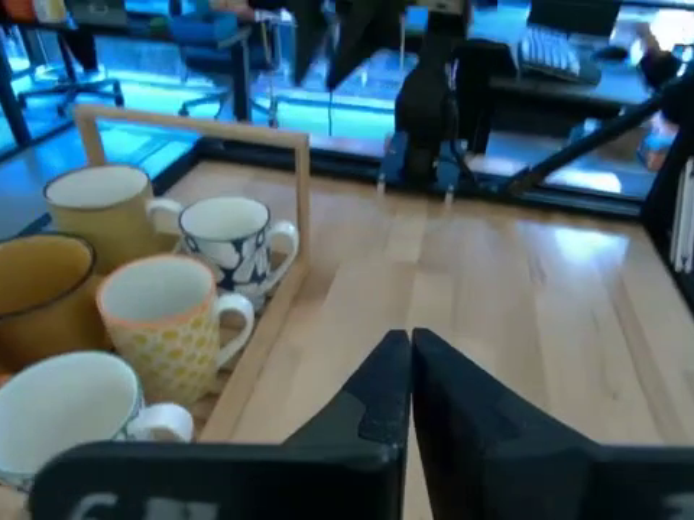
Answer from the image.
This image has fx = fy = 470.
In terms of depth, which comes first from the camera: the spot at [353, 283] or the spot at [500, 357]? The spot at [500, 357].
distance from camera to the spot at [138, 84] in millimeters? 3570 mm.
Estimate depth: the spot at [198, 247]. (Unit: millimeters) 423 mm.
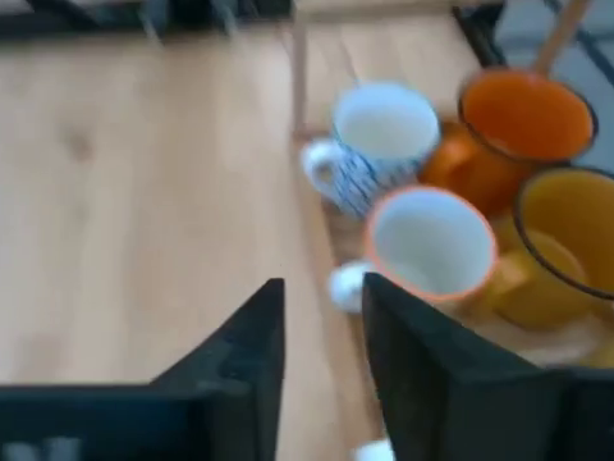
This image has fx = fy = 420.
In terms of depth, which comes first from the camera: the spot at [271, 76] or the spot at [308, 273]? The spot at [308, 273].
distance from camera to the spot at [64, 246] in millimeters? 378 mm.
Estimate depth: the spot at [244, 77]. (Unit: millimeters) 500 mm.
